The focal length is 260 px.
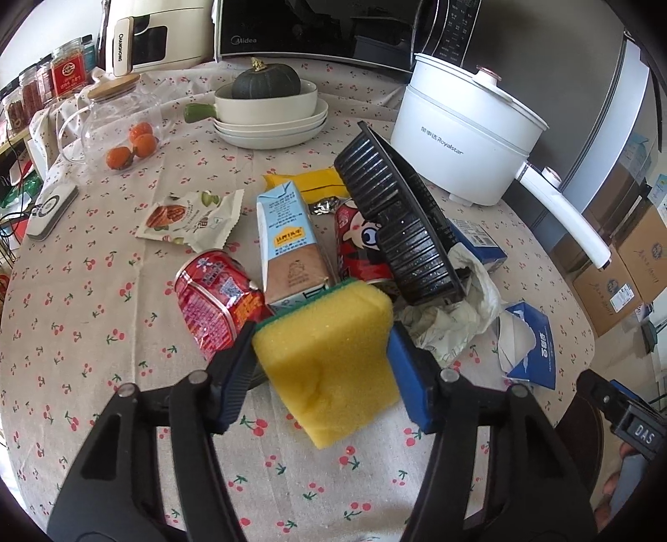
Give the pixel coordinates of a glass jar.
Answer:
(116, 112)

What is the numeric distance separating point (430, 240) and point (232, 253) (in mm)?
166

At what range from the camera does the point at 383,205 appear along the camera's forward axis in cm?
13.0

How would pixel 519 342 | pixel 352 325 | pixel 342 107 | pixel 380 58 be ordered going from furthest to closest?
pixel 342 107
pixel 380 58
pixel 519 342
pixel 352 325

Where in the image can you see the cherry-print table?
(104, 333)

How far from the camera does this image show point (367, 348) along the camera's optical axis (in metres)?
0.110

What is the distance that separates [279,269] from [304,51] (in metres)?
0.391

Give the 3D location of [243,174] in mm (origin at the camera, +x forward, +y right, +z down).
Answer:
(288, -96, -107)

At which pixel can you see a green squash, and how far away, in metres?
[267, 81], 0.272 metres

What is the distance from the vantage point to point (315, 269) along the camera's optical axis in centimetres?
13.0

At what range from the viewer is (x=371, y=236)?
0.173 metres

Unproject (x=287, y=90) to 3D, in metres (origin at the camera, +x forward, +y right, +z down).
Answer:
(0.292, -0.047, -0.235)

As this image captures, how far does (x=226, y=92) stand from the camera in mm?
311

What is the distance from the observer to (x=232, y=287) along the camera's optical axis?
14.2cm

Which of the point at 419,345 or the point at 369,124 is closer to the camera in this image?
the point at 419,345

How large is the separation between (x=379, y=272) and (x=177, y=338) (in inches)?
5.92

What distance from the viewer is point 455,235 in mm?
214

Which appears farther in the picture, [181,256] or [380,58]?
[380,58]

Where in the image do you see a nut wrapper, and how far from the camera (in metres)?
[192, 220], 0.229 metres

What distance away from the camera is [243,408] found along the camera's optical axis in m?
0.143

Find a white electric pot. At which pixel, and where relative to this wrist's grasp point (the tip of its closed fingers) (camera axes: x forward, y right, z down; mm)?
[466, 138], offset (128, 182, -191)

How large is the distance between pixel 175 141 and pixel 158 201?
0.479 ft

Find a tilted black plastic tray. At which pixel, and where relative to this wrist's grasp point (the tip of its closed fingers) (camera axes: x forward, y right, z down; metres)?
(396, 217), offset (-0.005, 0.038, -0.058)
